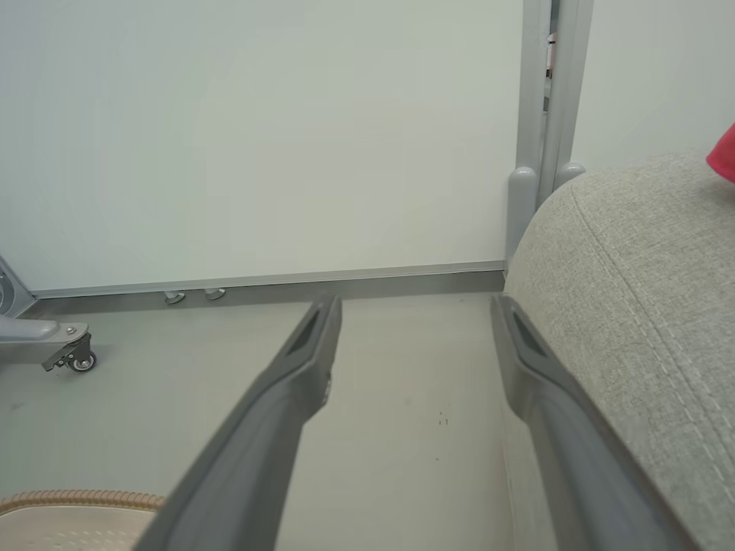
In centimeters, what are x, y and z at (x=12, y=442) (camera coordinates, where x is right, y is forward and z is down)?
(-52.8, 57.8, 24.9)

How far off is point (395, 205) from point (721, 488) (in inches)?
20.13

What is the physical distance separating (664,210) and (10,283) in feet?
3.345

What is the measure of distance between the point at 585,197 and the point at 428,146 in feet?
1.027

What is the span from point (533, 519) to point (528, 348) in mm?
169

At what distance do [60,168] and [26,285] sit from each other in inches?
12.47

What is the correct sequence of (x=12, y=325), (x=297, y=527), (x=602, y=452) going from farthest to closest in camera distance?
(x=12, y=325) > (x=297, y=527) > (x=602, y=452)

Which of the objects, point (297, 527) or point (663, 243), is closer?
point (663, 243)

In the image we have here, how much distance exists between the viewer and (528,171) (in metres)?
0.504

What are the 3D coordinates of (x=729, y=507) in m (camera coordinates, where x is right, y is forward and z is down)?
(0.099, 0.090, 0.064)

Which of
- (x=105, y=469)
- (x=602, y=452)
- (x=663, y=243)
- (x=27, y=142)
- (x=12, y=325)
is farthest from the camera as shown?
(x=12, y=325)

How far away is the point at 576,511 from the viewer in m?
0.055

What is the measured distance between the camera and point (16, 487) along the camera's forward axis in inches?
20.31

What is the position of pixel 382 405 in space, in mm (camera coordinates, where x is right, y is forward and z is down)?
(22, 508, 177)

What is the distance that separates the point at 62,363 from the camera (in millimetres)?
643

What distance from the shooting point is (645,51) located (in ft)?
1.343

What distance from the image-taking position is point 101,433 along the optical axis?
22.13 inches

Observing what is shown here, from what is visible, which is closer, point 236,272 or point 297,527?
point 297,527

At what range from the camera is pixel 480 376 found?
51.3 cm

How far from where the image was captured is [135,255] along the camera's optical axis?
0.695 m

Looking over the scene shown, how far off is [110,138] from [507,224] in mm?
602

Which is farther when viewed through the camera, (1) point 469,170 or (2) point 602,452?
(1) point 469,170

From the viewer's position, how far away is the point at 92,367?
0.683 metres
